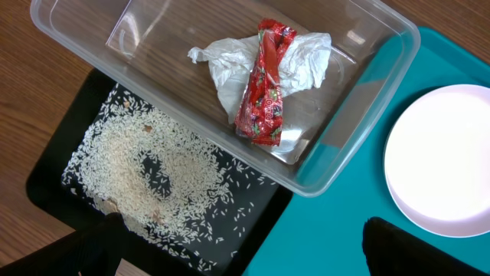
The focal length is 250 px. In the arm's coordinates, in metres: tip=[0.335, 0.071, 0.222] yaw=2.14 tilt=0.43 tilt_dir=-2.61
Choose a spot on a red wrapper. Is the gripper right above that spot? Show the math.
Red wrapper: pixel (259, 115)
Where the gripper would land: (242, 160)
Offset right in the image ≈ 0.017 m
Offset up in the image ≈ 0.054 m
Image right, in the arm's axes = (cos(yaw), sin(yaw)) = (cos(2.14), sin(2.14)) = (-0.539, 0.842)
Image up, in the arm's axes = (-sin(yaw), cos(yaw)) = (-0.842, -0.539)
Move = offset right × image right + offset up × image up = 0.017 × (-0.539, 0.842) + 0.054 × (-0.842, -0.539) = (-0.055, -0.015) m
Target = tip + move = (0.335, 0.071) + (-0.055, -0.015) = (0.280, 0.056) m
Distance to move = √((-0.055)² + (-0.015)²) = 0.057 m
Lined up (within 0.02 m)? 0.057 ≥ 0.02, so no
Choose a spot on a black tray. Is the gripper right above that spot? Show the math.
Black tray: pixel (50, 196)
Where the gripper would land: (242, 160)
Offset right in the image ≈ -0.240 m
Offset up in the image ≈ -0.046 m
Image right, in the arm's axes = (cos(yaw), sin(yaw)) = (cos(2.14), sin(2.14)) = (-0.539, 0.842)
Image up, in the arm's axes = (-sin(yaw), cos(yaw)) = (-0.842, -0.539)
Move = offset right × image right + offset up × image up = -0.240 × (-0.539, 0.842) + (-0.046) × (-0.842, -0.539) = (0.168, -0.177) m
Target = tip + move = (0.335, 0.071) + (0.168, -0.177) = (0.503, -0.106) m
Distance to move = √(0.168² + (-0.177)²) = 0.244 m
Lined up (within 0.02 m)? 0.244 ≥ 0.02, so no
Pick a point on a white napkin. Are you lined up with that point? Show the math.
White napkin: pixel (230, 54)
Where the gripper would land: (242, 160)
Offset right in the image ≈ -0.014 m
Offset up in the image ≈ 0.118 m
Image right, in the arm's axes = (cos(yaw), sin(yaw)) = (cos(2.14), sin(2.14)) = (-0.539, 0.842)
Image up, in the arm's axes = (-sin(yaw), cos(yaw)) = (-0.842, -0.539)
Move = offset right × image right + offset up × image up = -0.014 × (-0.539, 0.842) + 0.118 × (-0.842, -0.539) = (-0.092, -0.075) m
Target = tip + move = (0.335, 0.071) + (-0.092, -0.075) = (0.243, -0.004) m
Distance to move = √((-0.092)² + (-0.075)²) = 0.119 m
Lined up (within 0.02 m)? 0.119 ≥ 0.02, so no
